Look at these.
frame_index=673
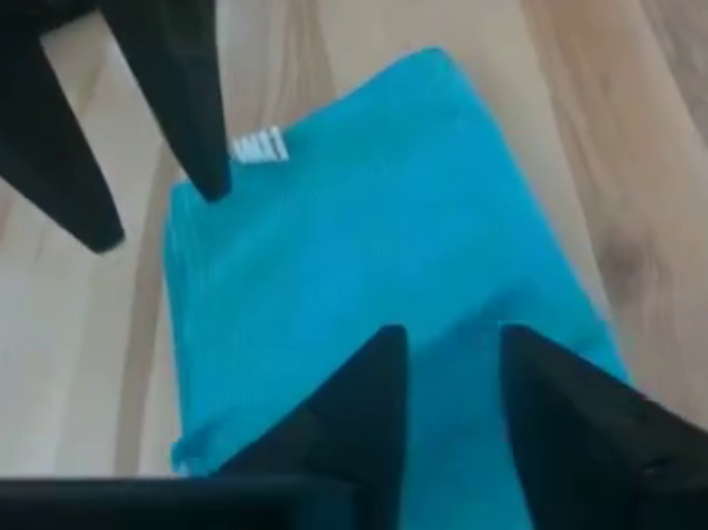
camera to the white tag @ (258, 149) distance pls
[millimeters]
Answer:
Around 285 millimetres
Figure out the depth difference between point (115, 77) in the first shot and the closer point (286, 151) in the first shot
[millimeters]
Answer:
Around 104 millimetres
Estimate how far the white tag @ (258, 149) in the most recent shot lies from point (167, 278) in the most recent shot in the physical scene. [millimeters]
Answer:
Around 71 millimetres
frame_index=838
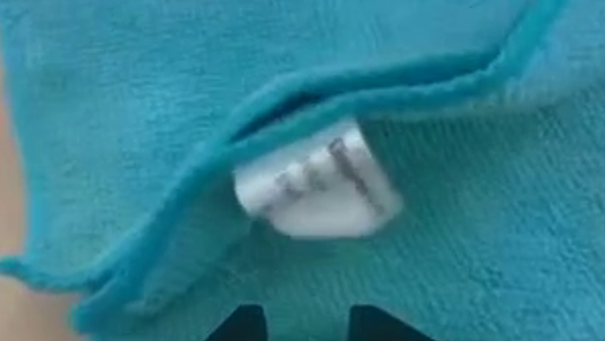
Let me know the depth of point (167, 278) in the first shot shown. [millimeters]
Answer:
Around 278 millimetres
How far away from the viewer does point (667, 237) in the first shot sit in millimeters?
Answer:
Around 189 millimetres
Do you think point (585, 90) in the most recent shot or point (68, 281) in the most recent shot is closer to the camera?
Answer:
Point (68, 281) in the most recent shot
